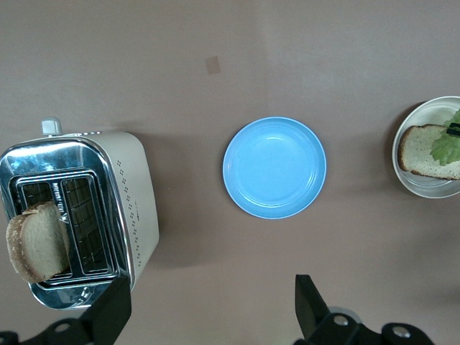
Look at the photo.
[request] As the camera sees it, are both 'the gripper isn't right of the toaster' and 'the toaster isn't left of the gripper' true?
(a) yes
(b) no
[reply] b
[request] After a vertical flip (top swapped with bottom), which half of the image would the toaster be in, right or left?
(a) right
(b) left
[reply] b
